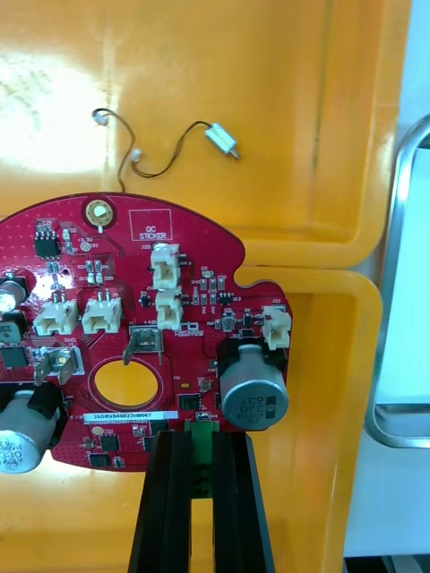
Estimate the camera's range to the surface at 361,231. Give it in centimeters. Its depth is about 20.5 cm.
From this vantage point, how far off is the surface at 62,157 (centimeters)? It's 24.5 cm away.
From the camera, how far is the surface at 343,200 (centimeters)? Roughly 21.8 cm.
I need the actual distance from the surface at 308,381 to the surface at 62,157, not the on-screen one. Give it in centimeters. roughly 25.0 cm
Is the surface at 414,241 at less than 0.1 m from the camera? no
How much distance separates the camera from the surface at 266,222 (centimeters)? It's roughly 26.7 cm from the lens.
